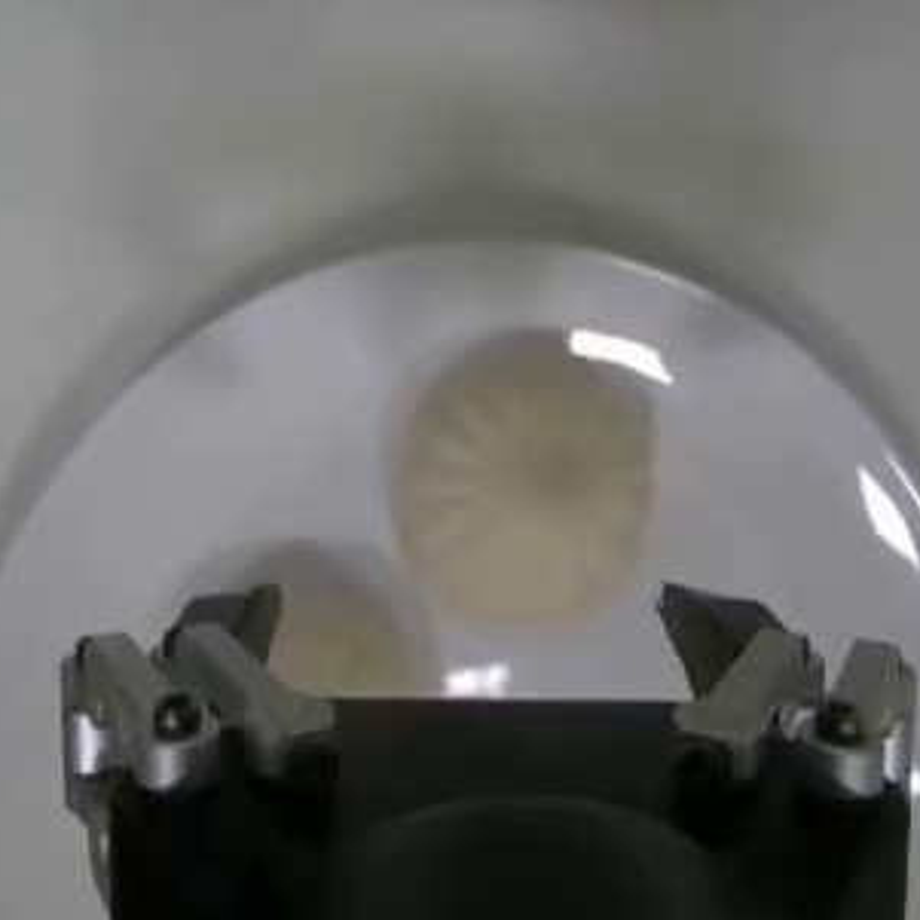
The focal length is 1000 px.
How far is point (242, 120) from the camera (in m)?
0.31
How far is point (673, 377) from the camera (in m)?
0.30
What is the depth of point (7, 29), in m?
0.30
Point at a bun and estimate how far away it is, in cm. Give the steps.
Pixel: (524, 475)
Edges: (500, 626), (544, 327)
Span in pixels = √((544 - 500)² + (626 - 327)²) = 302 px
Actual span ≈ 9.0 cm
Depth = focal length × actual span / span in pixels = 1000 × 9.0 / 302 = 29.8 cm
